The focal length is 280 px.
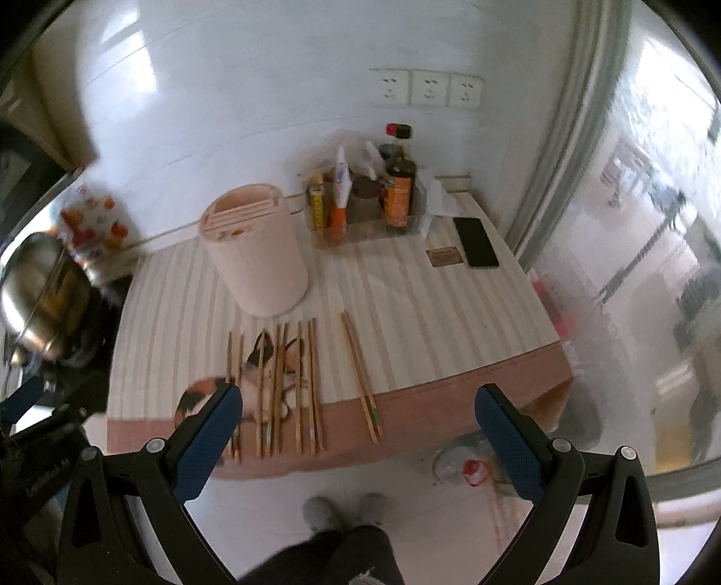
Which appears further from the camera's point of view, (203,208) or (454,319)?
(203,208)

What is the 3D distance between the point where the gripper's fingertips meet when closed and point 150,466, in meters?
0.099

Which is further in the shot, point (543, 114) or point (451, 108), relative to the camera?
point (451, 108)

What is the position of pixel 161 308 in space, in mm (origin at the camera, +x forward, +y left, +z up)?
(525, 464, -5)

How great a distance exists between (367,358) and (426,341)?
109 millimetres

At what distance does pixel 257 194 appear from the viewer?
414mm

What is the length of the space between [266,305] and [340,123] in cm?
40.6

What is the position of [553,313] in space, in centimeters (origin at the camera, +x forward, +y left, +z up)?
(62.6, -52.4, -2.0)

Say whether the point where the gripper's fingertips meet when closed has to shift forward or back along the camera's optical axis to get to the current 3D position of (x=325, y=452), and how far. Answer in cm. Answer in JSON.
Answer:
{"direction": "forward", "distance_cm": 26.0}

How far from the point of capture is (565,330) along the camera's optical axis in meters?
0.580

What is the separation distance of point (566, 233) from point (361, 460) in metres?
0.673

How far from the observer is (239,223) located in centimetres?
36.9

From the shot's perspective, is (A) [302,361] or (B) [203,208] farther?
(B) [203,208]

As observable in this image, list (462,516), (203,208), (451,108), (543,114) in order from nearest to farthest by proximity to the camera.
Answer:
(543,114)
(451,108)
(203,208)
(462,516)

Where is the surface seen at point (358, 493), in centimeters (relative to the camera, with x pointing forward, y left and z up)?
(96.5, 0.9, -77.7)

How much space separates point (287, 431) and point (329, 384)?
4.17 inches

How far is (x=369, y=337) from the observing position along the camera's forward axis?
19.26 inches

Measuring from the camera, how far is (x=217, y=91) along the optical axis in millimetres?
357

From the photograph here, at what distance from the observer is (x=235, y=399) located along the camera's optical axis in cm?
10.7

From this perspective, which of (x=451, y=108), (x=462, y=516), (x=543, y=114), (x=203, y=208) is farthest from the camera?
(x=462, y=516)

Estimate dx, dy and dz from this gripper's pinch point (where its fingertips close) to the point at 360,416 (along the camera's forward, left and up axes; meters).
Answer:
(0.289, 0.003, -0.139)

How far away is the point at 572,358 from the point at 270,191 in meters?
0.781

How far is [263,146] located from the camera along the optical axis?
0.501 meters

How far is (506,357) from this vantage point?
0.463 meters

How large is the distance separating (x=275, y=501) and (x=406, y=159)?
1.308 m

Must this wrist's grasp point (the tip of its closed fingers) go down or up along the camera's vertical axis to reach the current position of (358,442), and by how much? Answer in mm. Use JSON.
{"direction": "down", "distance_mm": 176}

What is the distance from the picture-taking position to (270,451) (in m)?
0.384
